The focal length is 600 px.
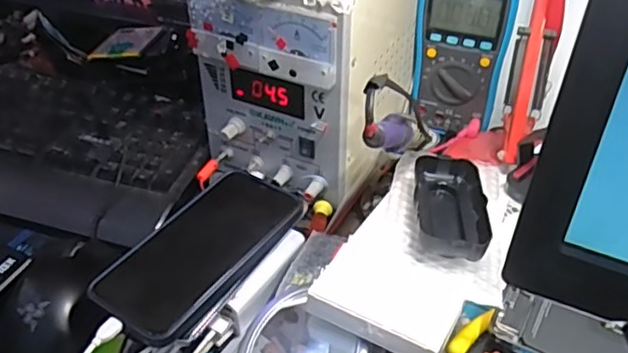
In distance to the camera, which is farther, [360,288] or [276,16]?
[276,16]

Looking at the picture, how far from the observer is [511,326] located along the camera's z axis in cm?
42.6

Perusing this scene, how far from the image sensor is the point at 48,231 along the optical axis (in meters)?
0.547

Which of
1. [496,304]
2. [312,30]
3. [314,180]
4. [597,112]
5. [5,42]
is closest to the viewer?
[597,112]

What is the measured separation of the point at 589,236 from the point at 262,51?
1.130 ft

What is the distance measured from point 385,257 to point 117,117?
34.2cm

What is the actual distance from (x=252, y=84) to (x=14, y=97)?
327 millimetres

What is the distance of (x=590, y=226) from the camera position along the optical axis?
172 mm

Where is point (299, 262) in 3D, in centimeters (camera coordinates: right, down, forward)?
(-1.0, 6.7, 46.2)

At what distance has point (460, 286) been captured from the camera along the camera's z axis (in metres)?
0.411

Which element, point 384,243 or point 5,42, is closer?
point 384,243

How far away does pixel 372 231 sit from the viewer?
458 mm

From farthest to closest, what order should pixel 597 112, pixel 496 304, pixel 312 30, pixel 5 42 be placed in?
pixel 5 42
pixel 312 30
pixel 496 304
pixel 597 112

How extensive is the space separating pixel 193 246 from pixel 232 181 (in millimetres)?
72

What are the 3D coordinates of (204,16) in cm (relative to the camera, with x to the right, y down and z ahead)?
(-8.7, -12.8, 48.2)

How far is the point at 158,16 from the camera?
0.673 meters

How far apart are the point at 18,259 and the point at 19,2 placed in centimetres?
38.1

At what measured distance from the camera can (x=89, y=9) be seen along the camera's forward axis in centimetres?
70.7

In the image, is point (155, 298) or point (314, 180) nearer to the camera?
point (155, 298)

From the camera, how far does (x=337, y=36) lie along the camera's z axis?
1.430 ft

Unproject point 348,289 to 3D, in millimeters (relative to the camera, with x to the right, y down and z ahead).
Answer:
(24, 77, 403)

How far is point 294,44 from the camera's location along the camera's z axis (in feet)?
1.502

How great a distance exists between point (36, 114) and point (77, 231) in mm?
190
